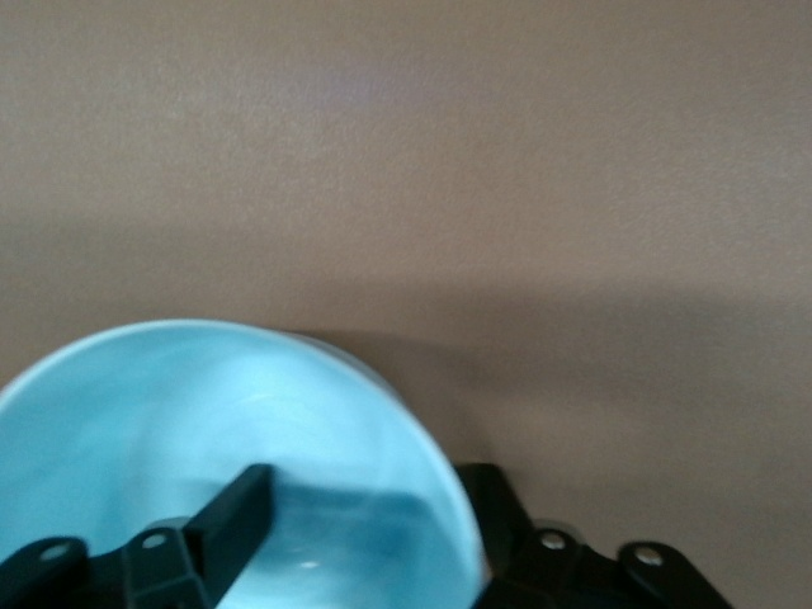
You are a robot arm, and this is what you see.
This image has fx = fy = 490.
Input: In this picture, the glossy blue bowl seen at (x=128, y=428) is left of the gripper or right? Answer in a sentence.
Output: Measured against the claw, the glossy blue bowl seen at (x=128, y=428) lies left.
